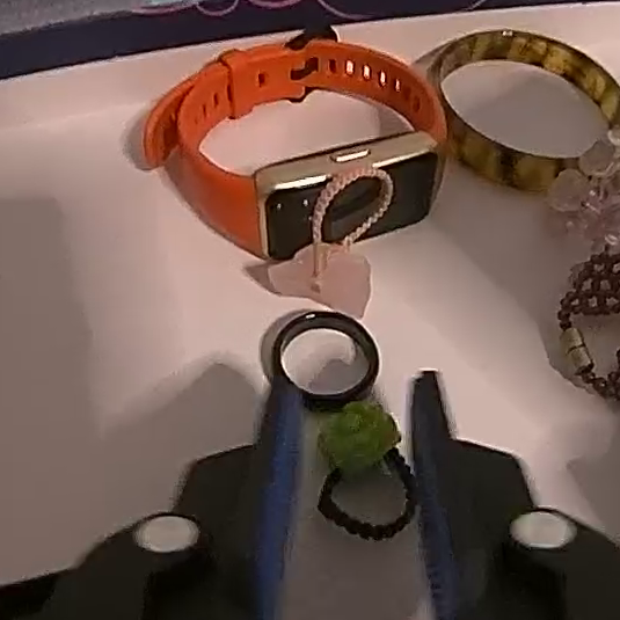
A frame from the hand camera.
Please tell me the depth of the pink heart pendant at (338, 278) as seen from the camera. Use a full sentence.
Looking through the camera, the pink heart pendant at (338, 278) is about 15.4 centimeters away.

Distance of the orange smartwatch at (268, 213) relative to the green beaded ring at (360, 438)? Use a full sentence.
The actual distance between the green beaded ring at (360, 438) and the orange smartwatch at (268, 213) is close to 5.1 centimeters.

